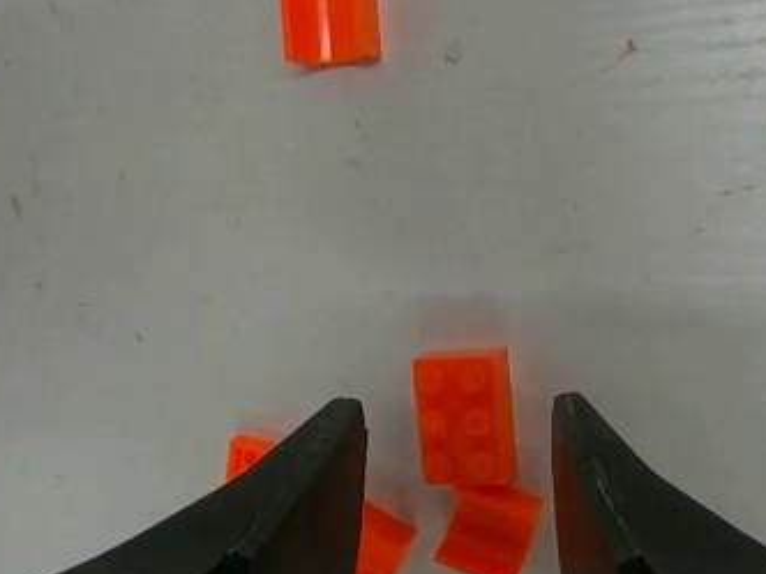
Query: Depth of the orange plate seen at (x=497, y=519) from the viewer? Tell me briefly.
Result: About 17cm from the camera.
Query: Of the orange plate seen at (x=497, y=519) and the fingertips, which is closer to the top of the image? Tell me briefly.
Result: The fingertips are closer to the top edge than the orange plate seen at (x=497, y=519).
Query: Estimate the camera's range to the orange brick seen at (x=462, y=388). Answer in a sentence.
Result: That's 17cm.
